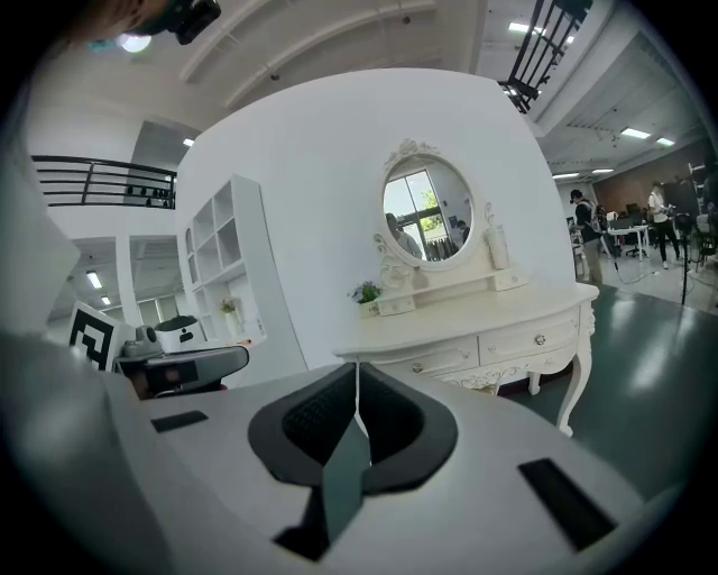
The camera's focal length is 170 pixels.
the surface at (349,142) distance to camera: 84.7 cm
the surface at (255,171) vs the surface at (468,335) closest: the surface at (468,335)
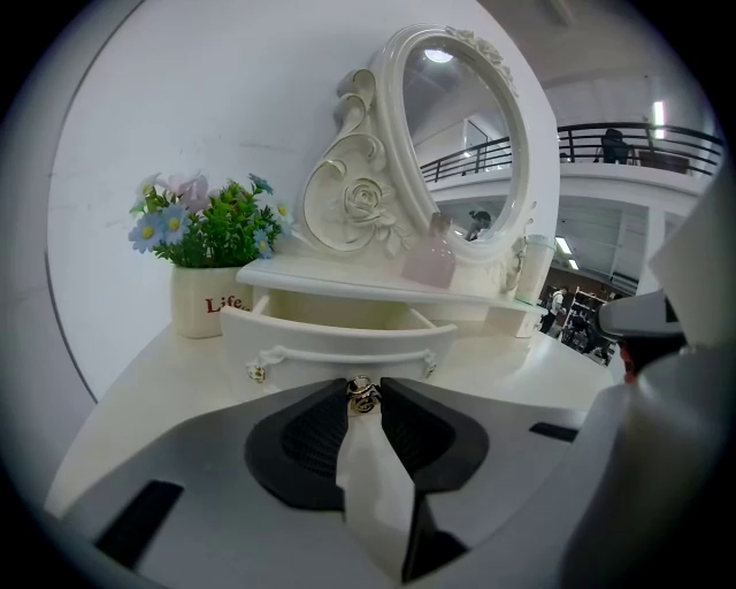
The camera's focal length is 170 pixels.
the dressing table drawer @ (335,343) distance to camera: 9.9 cm
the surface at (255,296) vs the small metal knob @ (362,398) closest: the small metal knob @ (362,398)
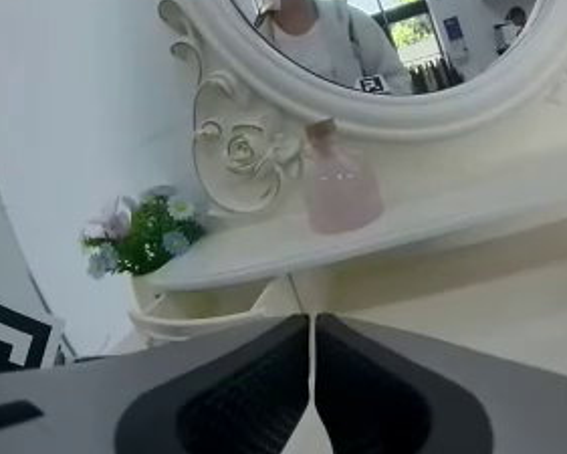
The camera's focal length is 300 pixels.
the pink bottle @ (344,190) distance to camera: 27.3 cm
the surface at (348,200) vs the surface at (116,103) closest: the surface at (348,200)
